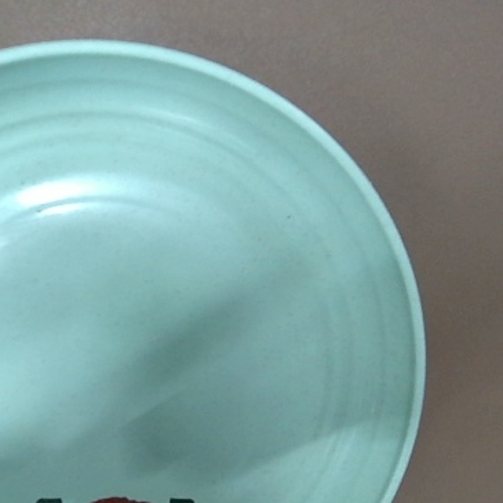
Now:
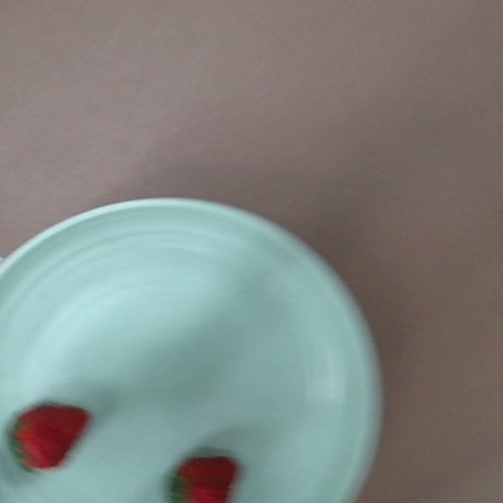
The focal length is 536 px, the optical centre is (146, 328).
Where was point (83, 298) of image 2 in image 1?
[11, 206]
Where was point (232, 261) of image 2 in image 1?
[253, 188]
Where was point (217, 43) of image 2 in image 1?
out of view
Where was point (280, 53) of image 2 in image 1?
out of view
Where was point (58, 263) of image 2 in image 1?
out of view
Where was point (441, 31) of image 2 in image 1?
out of view
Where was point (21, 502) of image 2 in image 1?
out of view
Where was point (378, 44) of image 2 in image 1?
out of view
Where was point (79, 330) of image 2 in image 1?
out of view
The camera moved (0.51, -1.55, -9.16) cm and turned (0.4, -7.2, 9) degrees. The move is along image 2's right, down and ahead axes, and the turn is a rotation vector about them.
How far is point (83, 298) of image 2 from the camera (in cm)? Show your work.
In image 1: (11, 206)
Lens distortion: small
Without the rotation = (11, 206) rotated by (-0.4, 7.2, -9) degrees = (64, 230)
Shift in y = 230 − 298 = -68 px
Pixels from centre = 230 − 328 = -98 px
Depth = (focal length × move down − pixels from centre × move ahead) ÷ shift = (536 × (-1.55) − (-98) × (-9.16)) ÷ (-68) = (-830.8 − 897.68) ÷ (-68) = -1728.48 ÷ (-68) = 25.4 cm
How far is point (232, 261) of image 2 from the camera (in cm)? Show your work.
In image 1: (253, 188)
Lens distortion: small
Without the rotation = (253, 188) rotated by (-0.4, 7.2, -9) degrees = (301, 167)
Shift in y = 167 − 261 = -94 px
Pixels from centre = 167 − 328 = -161 px
Depth = (focal length × move down − pixels from centre × move ahead) ÷ shift = (536 × (-1.55) − (-161) × (-9.16)) ÷ (-94) = (-830.8 − 1474.76) ÷ (-94) = -2305.56 ÷ (-94) = 24.5 cm
